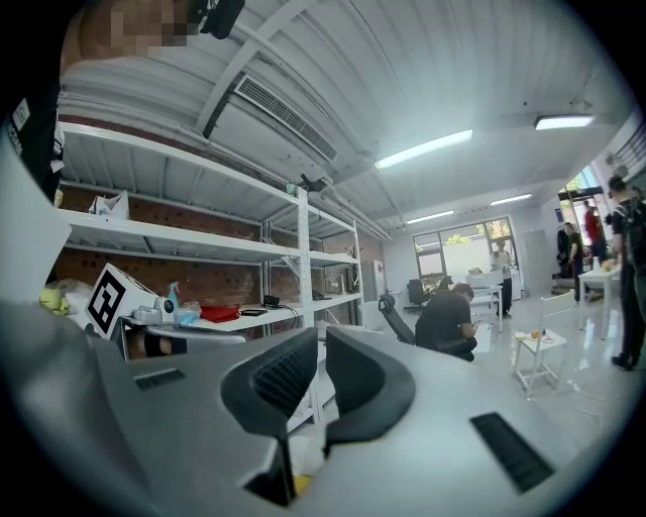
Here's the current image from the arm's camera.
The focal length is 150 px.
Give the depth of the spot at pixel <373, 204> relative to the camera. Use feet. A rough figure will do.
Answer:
Approximately 11ft
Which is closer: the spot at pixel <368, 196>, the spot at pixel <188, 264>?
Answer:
The spot at pixel <188, 264>
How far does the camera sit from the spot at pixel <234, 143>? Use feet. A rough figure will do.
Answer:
Approximately 4ft
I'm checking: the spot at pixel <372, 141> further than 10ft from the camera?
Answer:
No
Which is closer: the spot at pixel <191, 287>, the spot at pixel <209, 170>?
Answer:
The spot at pixel <209, 170>
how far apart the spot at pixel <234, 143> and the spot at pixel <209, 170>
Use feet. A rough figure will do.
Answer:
Approximately 3ft
